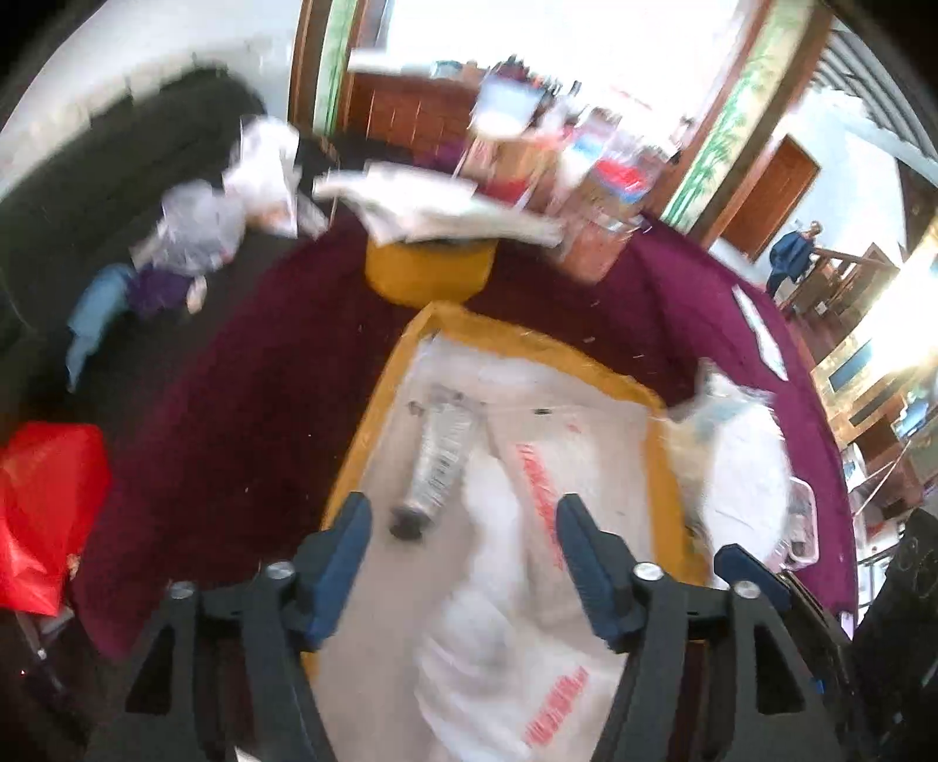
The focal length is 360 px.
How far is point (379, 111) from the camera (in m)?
0.942
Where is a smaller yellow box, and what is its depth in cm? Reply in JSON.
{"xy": [428, 270], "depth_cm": 26.2}
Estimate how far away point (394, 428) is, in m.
0.197
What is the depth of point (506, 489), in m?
0.196
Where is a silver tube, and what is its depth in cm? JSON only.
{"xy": [440, 463], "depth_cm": 19.5}
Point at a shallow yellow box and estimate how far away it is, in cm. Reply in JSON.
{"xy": [364, 446], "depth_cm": 15.6}
